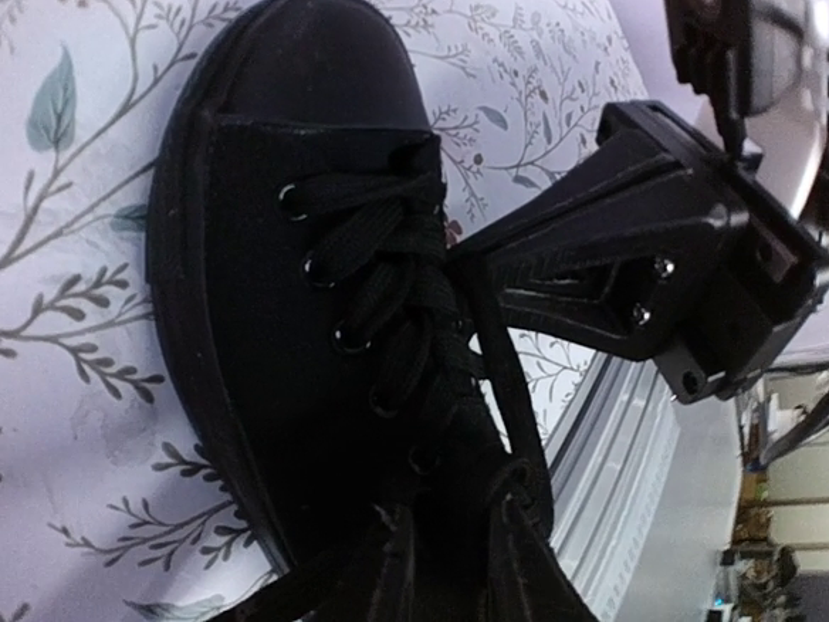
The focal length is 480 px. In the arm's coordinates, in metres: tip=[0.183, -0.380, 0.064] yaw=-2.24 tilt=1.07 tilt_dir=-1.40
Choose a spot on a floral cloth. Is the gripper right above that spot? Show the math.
Floral cloth: at (121, 526)
Where the gripper would land: (392, 507)
Offset right in the picture ≈ -0.053 m
Offset up in the picture ≈ -0.010 m
Picture right, in the arm's axes = (cos(yaw), sin(yaw)) = (cos(-2.24), sin(-2.24)) = (-0.620, -0.784)
Picture up, in the arm's axes = (-sin(yaw), cos(yaw)) = (0.784, -0.620)
Move = offset right · picture right + offset up · picture up = -0.053 · (-0.620, -0.784) + (-0.010) · (0.784, -0.620) = (0.025, 0.048) m
Goal = tip + move = (0.183, -0.380) + (0.025, 0.048) = (0.208, -0.332) m
Length of the move = √(0.025² + 0.048²) = 0.054 m
Lined up (within 0.02 m)? 0.054 ≥ 0.02, so no
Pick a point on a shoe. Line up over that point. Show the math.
Shoe: at (314, 308)
Where the gripper would land: (392, 507)
Offset right in the picture ≈ -0.021 m
Offset up in the picture ≈ 0.046 m
Picture right, in the arm's axes = (cos(yaw), sin(yaw)) = (cos(-2.24), sin(-2.24)) = (-0.620, -0.784)
Picture up, in the arm's axes = (-sin(yaw), cos(yaw)) = (0.784, -0.620)
Move = offset right · picture right + offset up · picture up = -0.021 · (-0.620, -0.784) + 0.046 · (0.784, -0.620) = (0.049, -0.012) m
Goal = tip + move = (0.183, -0.380) + (0.049, -0.012) = (0.232, -0.392) m
Length of the move = √(0.049² + (-0.012)²) = 0.050 m
Lined up before moving (within 0.02 m)? 0.050 ≥ 0.02, so no
